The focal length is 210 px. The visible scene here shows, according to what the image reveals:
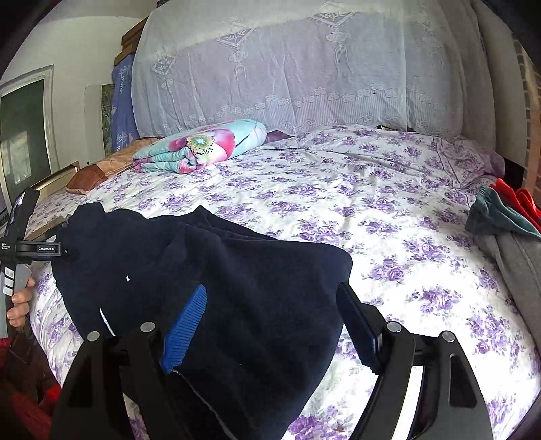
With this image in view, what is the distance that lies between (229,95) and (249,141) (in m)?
0.314

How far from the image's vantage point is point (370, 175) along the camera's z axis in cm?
50.2

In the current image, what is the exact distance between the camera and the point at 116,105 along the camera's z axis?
1.130 m

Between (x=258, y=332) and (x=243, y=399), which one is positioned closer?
(x=243, y=399)

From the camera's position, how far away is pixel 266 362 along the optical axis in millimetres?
118

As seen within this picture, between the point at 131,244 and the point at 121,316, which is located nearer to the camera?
the point at 121,316

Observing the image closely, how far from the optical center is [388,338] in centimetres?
6.3

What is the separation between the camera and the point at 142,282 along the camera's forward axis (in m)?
0.192

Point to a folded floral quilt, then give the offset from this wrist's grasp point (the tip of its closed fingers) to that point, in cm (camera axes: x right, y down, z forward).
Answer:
[202,145], offset (-21.0, -29.2, 43.7)

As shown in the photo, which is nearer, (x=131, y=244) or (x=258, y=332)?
(x=258, y=332)

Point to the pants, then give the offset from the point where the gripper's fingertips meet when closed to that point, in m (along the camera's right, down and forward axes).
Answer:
(236, 270), offset (-0.034, 0.000, 0.057)

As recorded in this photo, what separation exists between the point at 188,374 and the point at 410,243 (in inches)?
12.13

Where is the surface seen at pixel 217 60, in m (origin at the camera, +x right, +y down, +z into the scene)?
(-0.260, -0.805, 0.719)

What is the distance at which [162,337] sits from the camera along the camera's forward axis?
64 mm

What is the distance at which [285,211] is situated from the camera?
1.122ft

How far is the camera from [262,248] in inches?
7.99

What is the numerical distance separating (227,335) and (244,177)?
446 mm

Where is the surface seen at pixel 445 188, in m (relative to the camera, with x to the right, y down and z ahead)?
(0.475, -0.114, 0.413)

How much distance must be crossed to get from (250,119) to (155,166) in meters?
0.471
